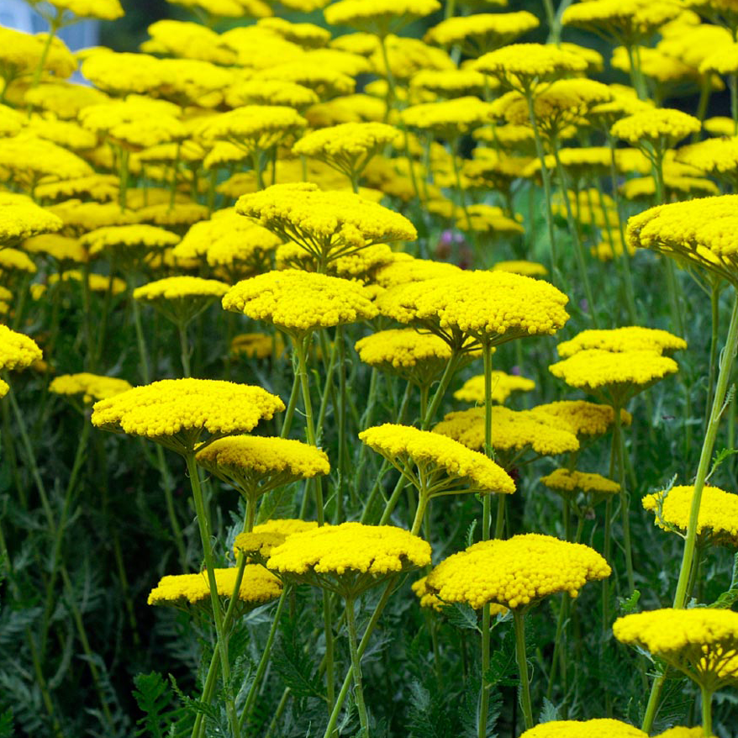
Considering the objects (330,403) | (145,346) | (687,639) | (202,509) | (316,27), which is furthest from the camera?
(316,27)

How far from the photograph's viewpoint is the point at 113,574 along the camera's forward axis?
360 cm

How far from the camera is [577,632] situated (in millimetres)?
2916

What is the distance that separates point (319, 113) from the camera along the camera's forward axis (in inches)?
166

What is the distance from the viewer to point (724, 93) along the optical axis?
54.5 ft

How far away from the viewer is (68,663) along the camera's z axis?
3.37m

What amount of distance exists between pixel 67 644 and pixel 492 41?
2.77m

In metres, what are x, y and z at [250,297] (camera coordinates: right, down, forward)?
(-0.23, -0.14, 2.28)

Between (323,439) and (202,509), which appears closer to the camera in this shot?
(202,509)

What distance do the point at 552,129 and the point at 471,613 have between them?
6.18ft

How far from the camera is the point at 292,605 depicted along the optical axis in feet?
7.94

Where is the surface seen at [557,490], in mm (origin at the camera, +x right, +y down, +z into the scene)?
(422, 271, 2569)

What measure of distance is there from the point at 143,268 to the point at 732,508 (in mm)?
2291

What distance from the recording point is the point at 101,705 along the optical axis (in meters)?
3.55

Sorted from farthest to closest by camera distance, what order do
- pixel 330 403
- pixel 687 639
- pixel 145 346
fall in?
pixel 145 346 > pixel 330 403 > pixel 687 639

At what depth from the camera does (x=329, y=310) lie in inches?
85.8

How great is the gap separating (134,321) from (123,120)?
87cm

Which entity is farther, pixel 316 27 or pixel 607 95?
pixel 316 27

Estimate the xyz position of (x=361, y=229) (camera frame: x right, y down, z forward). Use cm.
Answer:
(-2, -29, 243)

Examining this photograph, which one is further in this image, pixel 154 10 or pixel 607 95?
pixel 154 10

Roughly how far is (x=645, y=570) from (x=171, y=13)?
15990 mm

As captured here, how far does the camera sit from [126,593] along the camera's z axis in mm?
3699

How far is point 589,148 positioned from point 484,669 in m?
2.91
